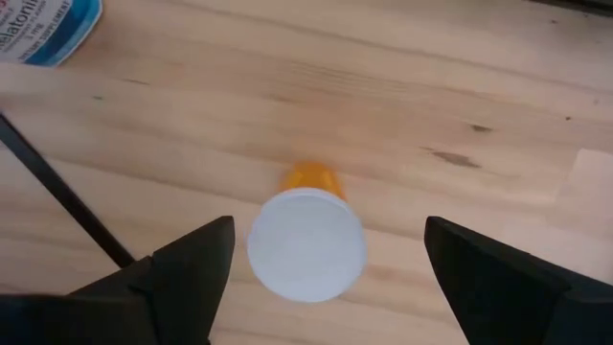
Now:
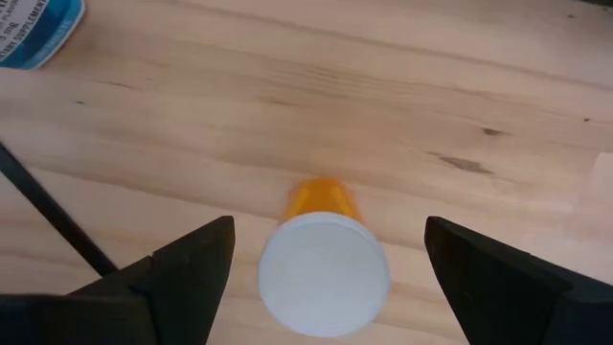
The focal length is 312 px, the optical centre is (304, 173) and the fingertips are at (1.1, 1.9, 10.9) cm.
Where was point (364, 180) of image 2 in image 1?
[358, 171]
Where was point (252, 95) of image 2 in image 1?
[257, 92]
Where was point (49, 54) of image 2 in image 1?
[68, 52]
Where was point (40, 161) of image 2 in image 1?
[57, 152]
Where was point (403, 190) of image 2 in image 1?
[394, 181]
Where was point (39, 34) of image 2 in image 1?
[61, 34]
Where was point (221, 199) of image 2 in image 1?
[222, 188]
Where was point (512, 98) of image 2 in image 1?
[500, 97]
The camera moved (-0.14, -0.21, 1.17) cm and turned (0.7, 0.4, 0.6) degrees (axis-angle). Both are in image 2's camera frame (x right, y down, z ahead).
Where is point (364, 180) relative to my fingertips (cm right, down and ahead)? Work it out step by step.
In image 1: (358, 171)
Lens distortion: small
Corrected for the turn = (358, 171) rotated by (-0.7, -0.4, -0.6) degrees = (356, 174)
Disparity in x = 356 - 364 = -8 px, too small to triangulate
Depth ~ 16.3 cm
Right of the camera = (x - centre x) * depth / focal length = (364 - 304) * 16.3 / 312 = 3.1 cm
Down from the camera = (y - centre y) * depth / focal length = (180 - 173) * 16.3 / 312 = 0.4 cm
Offset = (right, down, depth) - fingertips = (3.1, 0.4, 16.3) - (1.1, 1.9, 10.9) = (2.0, -1.5, 5.4) cm
If I closed now, would that point be between the fingertips? no
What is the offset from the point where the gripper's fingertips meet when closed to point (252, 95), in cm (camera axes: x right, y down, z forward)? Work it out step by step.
In image 1: (257, 92)
Lens distortion: small
Corrected for the turn = (257, 92) rotated by (-0.7, -0.4, -0.6) degrees = (254, 96)
Disparity in x = 254 - 252 = 2 px, too small to triangulate
Depth ~ 15.6 cm
Right of the camera = (x - centre x) * depth / focal length = (252 - 304) * 15.6 / 312 = -2.6 cm
Down from the camera = (y - centre y) * depth / focal length = (95 - 173) * 15.6 / 312 = -3.9 cm
Offset = (right, down, depth) - fingertips = (-2.6, -3.9, 15.6) - (1.1, 1.9, 10.9) = (-3.7, -5.8, 4.7) cm
If I closed now, would that point be between the fingertips? no
